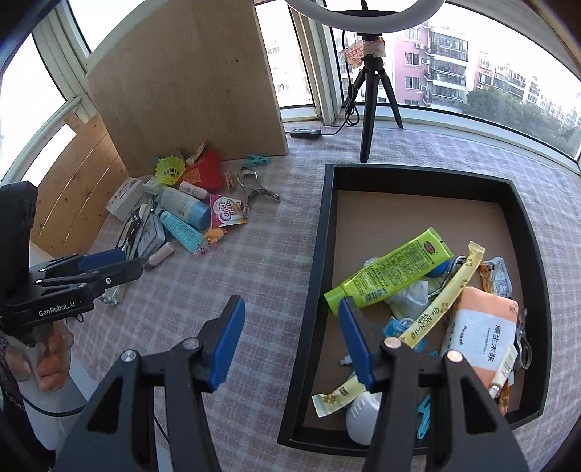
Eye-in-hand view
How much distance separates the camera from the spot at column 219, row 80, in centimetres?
31.7 cm.
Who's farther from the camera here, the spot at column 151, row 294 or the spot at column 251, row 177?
The spot at column 251, row 177.
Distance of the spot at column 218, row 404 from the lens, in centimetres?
21.7 cm.
